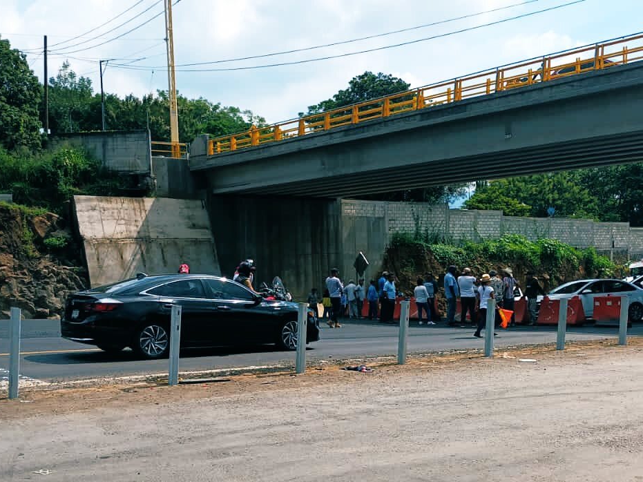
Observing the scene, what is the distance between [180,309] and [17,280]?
2233 cm

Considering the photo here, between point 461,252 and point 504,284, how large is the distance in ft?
76.2

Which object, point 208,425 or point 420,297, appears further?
point 420,297

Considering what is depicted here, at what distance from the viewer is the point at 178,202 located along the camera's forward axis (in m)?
37.6

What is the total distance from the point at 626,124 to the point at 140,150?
2186 cm

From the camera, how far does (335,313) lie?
85.6 ft

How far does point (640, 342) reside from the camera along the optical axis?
17.5m

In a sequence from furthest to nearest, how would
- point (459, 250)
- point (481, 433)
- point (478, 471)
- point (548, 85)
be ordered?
point (459, 250) → point (548, 85) → point (481, 433) → point (478, 471)

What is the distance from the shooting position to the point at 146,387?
10416mm

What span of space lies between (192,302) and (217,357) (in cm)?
110

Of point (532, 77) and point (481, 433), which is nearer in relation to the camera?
point (481, 433)

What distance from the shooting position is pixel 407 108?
33.1 m

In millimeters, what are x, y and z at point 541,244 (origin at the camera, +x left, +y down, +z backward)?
(-13476, 191, -51356)

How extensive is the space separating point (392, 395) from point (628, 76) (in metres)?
17.5

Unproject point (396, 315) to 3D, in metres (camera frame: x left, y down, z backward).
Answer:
(-2.81, 2.77, -31.19)

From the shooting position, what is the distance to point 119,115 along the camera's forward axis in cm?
7563

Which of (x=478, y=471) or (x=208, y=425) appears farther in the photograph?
(x=208, y=425)

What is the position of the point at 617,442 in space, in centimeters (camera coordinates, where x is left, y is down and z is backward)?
(-249, 170, -706)

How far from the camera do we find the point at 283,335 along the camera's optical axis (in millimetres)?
15400

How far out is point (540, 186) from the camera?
75.0m

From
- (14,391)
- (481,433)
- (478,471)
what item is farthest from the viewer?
(14,391)

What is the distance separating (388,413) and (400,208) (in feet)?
125

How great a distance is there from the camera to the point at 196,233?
37.4m
